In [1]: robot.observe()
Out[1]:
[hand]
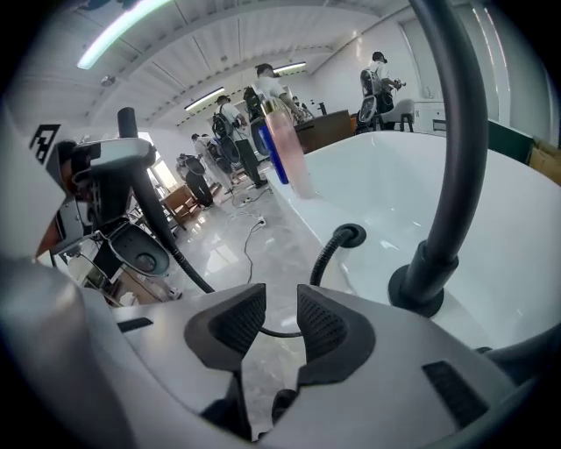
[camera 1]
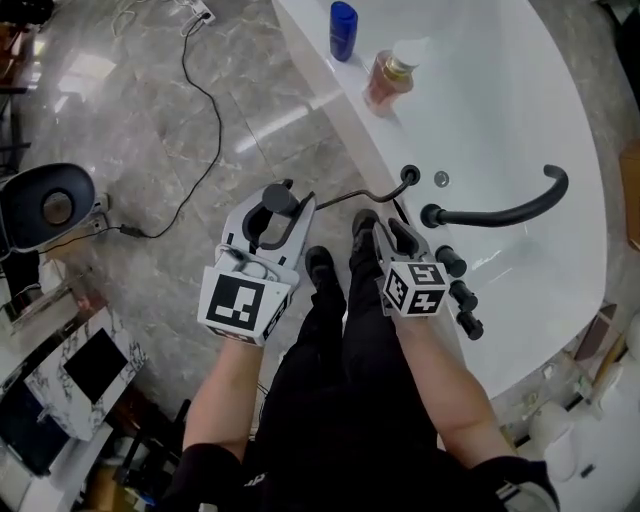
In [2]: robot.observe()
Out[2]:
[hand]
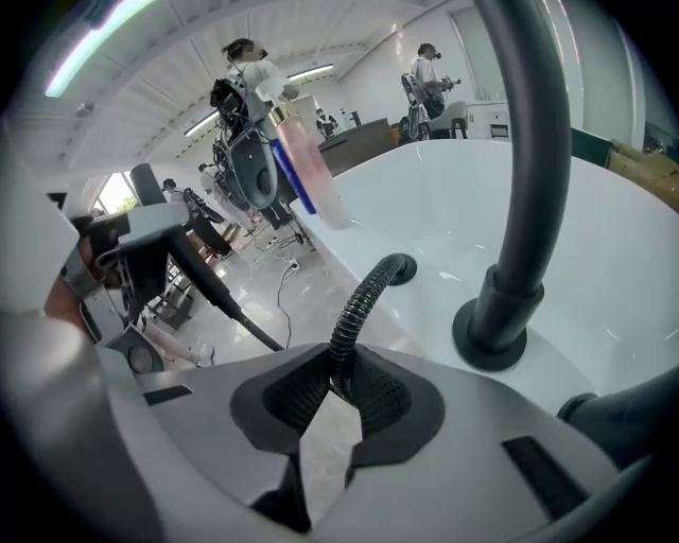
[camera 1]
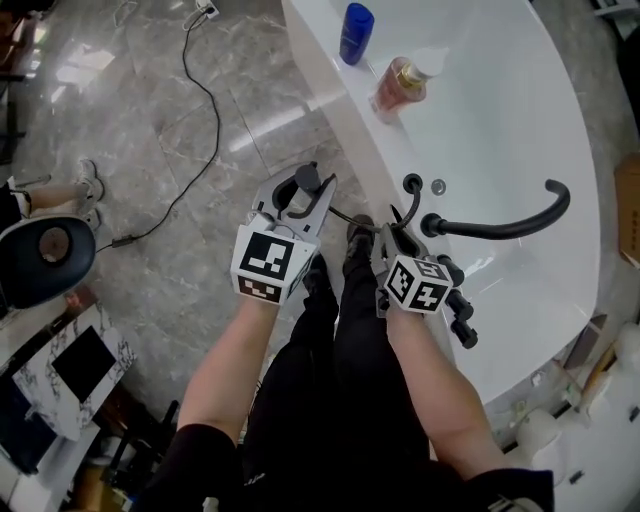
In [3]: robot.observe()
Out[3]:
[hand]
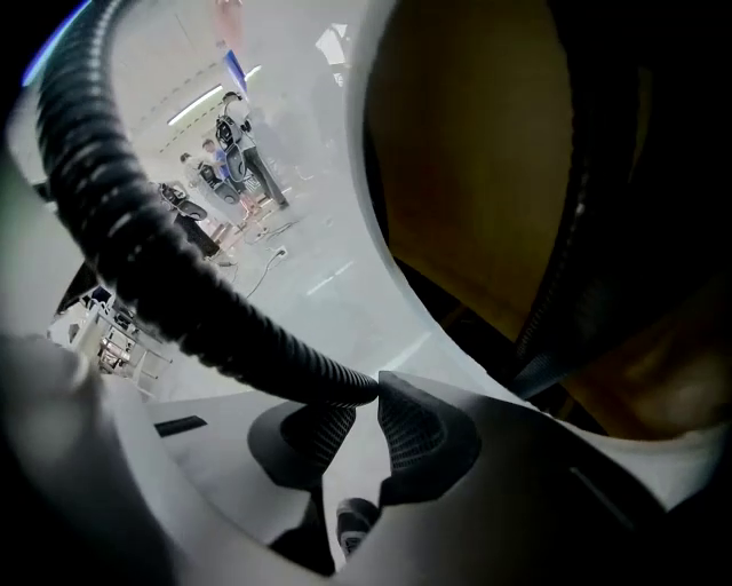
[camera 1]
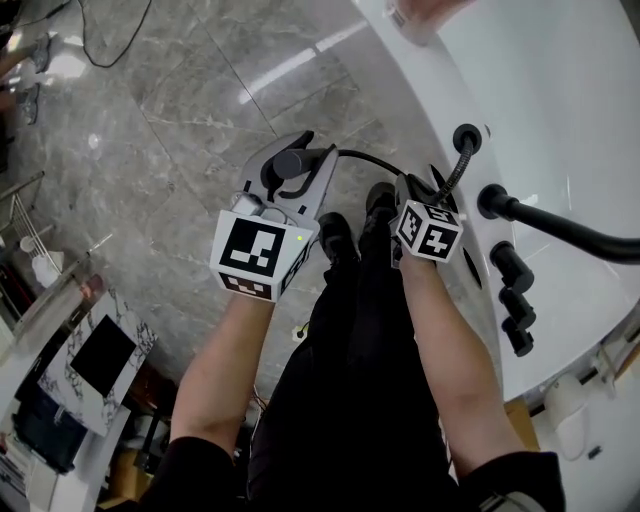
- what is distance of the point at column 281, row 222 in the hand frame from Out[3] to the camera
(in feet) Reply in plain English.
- Depth: 5.6 feet.
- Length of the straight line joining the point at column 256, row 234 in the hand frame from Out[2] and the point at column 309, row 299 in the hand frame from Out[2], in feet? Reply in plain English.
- Around 7.4 feet.
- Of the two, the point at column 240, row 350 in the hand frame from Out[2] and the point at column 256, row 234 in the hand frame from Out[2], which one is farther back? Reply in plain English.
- The farther one is the point at column 256, row 234 in the hand frame from Out[2].
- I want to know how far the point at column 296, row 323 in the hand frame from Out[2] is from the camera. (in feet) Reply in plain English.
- That's 3.0 feet.
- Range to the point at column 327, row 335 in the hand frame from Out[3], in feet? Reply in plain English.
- Around 2.0 feet.
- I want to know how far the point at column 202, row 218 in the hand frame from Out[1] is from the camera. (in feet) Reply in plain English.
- Looks like 8.1 feet.
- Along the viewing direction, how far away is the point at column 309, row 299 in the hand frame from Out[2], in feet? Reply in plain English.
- It's 3.3 feet away.
